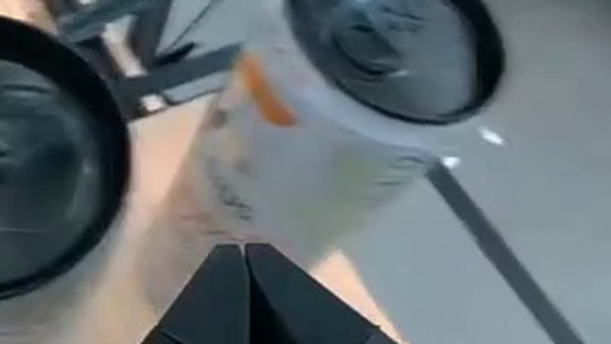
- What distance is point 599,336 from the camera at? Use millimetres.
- ~1649mm
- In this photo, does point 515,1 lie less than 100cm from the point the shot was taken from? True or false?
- False
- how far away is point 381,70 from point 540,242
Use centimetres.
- ~166.9cm
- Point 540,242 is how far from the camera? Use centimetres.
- ~172.3cm
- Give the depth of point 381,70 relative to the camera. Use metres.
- ~0.149m
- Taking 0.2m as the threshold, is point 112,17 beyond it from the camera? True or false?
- True
